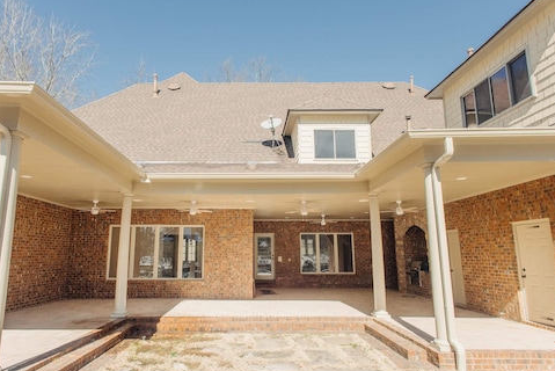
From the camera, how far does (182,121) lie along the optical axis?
1060 cm

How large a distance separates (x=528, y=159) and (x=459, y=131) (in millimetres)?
1286

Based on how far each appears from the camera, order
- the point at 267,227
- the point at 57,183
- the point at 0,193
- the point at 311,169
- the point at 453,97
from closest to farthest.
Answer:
the point at 0,193 < the point at 57,183 < the point at 311,169 < the point at 453,97 < the point at 267,227

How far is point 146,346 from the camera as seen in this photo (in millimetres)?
5425

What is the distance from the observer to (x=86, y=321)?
595 cm

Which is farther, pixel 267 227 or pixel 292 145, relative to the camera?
pixel 267 227

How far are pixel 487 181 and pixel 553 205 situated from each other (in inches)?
40.0

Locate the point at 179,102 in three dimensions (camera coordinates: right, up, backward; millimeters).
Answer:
(-3731, 3101, -11856)

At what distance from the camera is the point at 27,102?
3.29 meters

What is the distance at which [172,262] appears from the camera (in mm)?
9153

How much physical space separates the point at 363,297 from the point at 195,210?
5.70 metres

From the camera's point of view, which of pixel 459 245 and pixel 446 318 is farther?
pixel 459 245

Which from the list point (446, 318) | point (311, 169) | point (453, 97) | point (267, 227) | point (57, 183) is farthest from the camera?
point (267, 227)

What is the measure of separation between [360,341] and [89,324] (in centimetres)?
516

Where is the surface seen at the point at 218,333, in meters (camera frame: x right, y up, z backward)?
(-1.23, -3.03, -6.38)

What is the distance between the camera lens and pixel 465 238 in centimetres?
817

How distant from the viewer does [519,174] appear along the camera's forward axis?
6067mm

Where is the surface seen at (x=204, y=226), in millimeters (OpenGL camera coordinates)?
(-2189, -1219, -9293)

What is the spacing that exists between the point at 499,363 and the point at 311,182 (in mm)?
4069

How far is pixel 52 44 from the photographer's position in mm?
13171

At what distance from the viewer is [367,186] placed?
23.0ft

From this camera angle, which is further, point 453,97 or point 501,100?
point 453,97

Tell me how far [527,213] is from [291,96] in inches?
337
